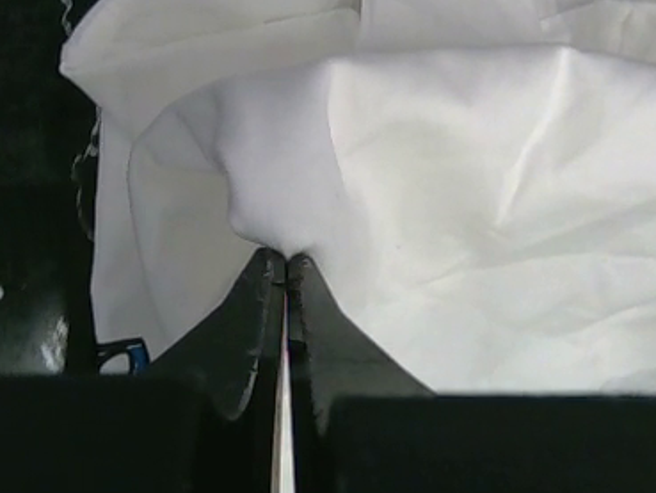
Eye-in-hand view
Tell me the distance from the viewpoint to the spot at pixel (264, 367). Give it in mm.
90 millimetres
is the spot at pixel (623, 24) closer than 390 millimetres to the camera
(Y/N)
Y
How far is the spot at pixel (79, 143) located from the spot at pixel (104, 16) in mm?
48 millimetres
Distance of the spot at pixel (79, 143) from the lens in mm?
225 millimetres
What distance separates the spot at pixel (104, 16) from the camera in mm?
194 millimetres
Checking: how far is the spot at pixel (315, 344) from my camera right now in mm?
97 millimetres
